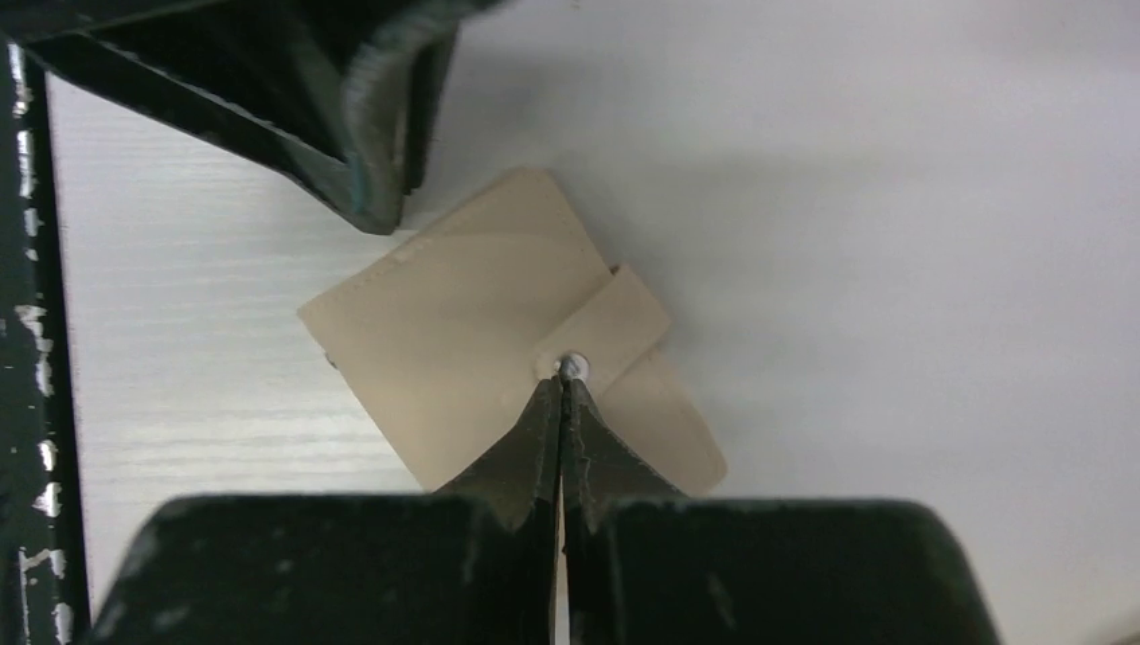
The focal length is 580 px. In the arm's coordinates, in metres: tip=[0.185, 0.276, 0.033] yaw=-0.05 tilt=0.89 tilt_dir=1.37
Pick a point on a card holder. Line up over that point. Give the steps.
Card holder: pixel (444, 350)
Going straight down, the gripper lands at: (546, 379)
Gap right in the image ≈ -0.030 m
Gap up in the image ≈ 0.010 m
Image right, in the arm's axes = (cos(yaw), sin(yaw)) = (cos(-0.05), sin(-0.05)) = (0.999, -0.050)
Image up, in the arm's axes = (-sin(yaw), cos(yaw)) = (0.050, 0.999)
Move = gap right × image right + gap up × image up = -0.030 × (0.999, -0.050) + 0.010 × (0.050, 0.999) = (-0.029, 0.011) m
New position = tip + move = (0.185, 0.276) + (-0.029, 0.011) = (0.156, 0.287) m
Length of the move = √((-0.029)² + 0.011²) = 0.031 m
Already lined up (within 0.02 m)? 0.031 ≥ 0.02, so no
